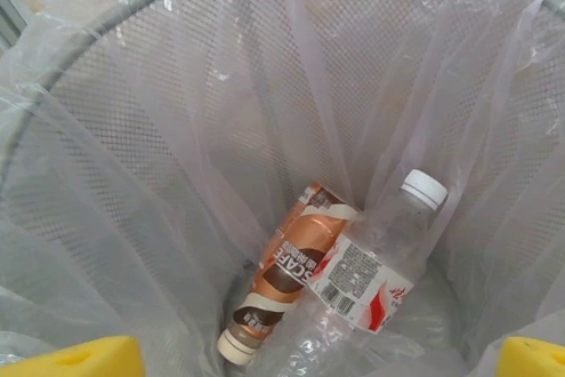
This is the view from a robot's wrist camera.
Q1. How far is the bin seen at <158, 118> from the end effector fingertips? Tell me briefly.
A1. 20 centimetres, roughly.

